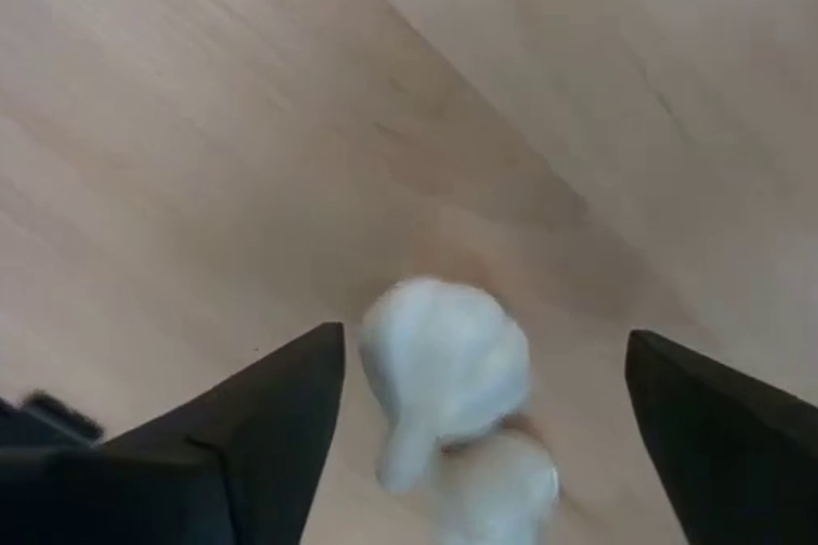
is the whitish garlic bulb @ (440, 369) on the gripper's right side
no
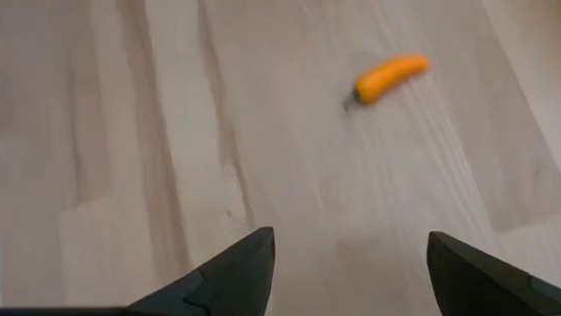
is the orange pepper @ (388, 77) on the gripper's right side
yes
